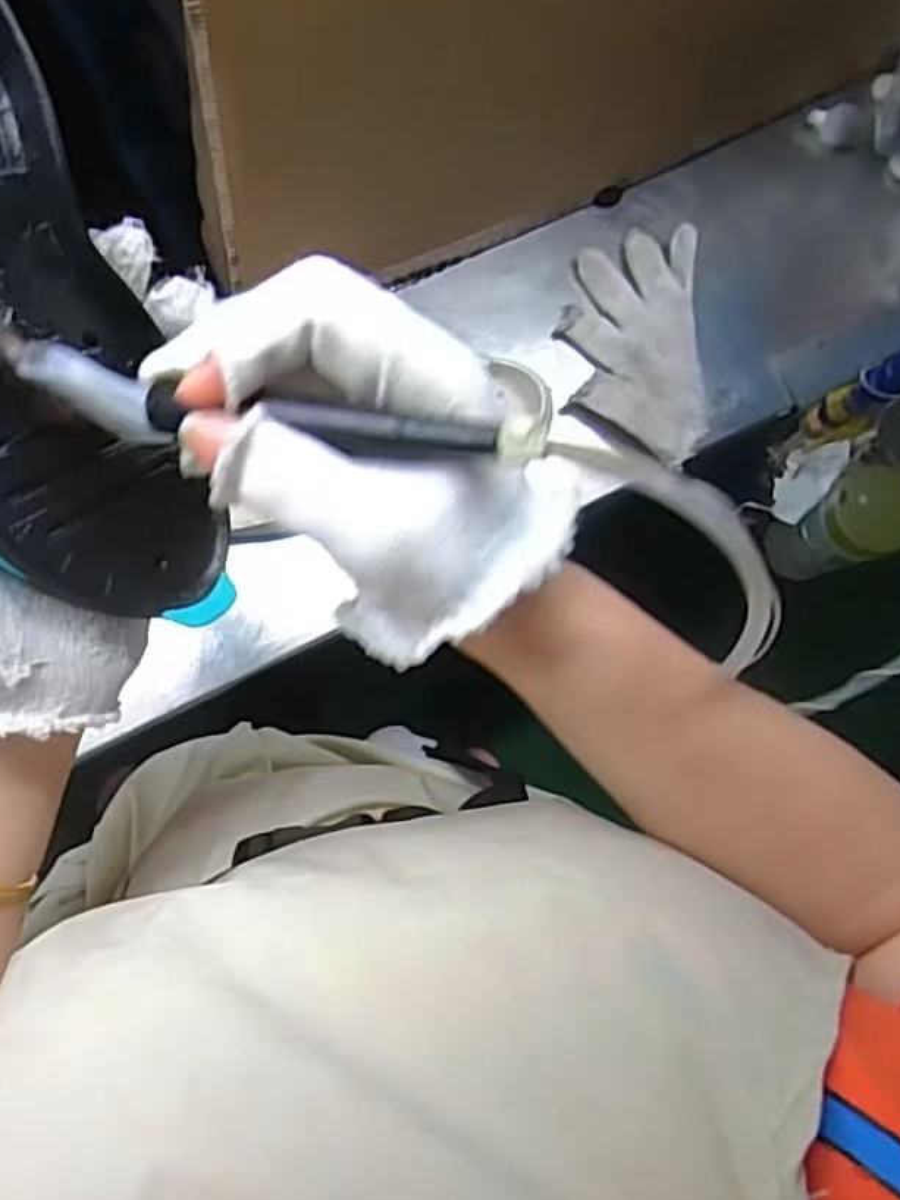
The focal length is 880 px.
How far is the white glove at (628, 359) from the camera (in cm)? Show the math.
Opposite edges: (641, 230), (656, 459)
True size ≈ 17.6 cm
Size in pixels = √((656 − 641)² + (459 − 230)²) = 229 px
Depth = focal length × true size / size in pixels = 880 × 17.6 / 229 = 67.6 cm
